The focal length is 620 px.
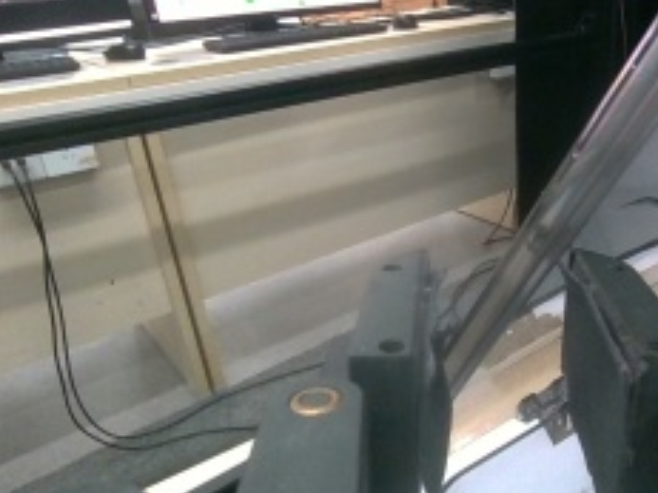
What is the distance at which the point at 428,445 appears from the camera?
0.081 metres

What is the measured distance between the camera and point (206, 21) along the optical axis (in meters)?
1.561

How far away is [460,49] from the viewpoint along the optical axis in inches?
44.22

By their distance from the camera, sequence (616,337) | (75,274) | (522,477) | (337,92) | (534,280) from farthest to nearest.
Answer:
1. (75,274)
2. (337,92)
3. (522,477)
4. (534,280)
5. (616,337)

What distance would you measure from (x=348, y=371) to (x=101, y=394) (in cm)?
165.0

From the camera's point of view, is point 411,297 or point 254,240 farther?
point 254,240

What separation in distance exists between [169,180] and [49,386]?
69.1 centimetres

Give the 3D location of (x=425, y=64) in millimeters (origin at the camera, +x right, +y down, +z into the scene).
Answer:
(174, -321, 1086)

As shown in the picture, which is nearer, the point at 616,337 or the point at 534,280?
the point at 616,337

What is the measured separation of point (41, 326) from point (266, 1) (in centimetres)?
90.8

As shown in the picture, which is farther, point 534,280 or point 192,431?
point 192,431

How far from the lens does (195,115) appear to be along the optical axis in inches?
36.83

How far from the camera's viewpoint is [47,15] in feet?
4.754

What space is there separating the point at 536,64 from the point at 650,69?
1235 mm

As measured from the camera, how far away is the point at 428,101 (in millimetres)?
1563

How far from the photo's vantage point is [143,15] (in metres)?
1.511

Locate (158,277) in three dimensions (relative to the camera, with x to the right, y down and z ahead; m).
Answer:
(-0.347, 0.067, 1.375)

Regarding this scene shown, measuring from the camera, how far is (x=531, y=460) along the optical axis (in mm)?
165

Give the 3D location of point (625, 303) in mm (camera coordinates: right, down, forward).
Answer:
(42, 8, 81)

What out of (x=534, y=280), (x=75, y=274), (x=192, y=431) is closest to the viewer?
(x=534, y=280)

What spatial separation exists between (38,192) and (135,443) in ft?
1.884

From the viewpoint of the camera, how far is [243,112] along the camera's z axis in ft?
3.171

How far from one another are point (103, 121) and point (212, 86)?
0.538 ft
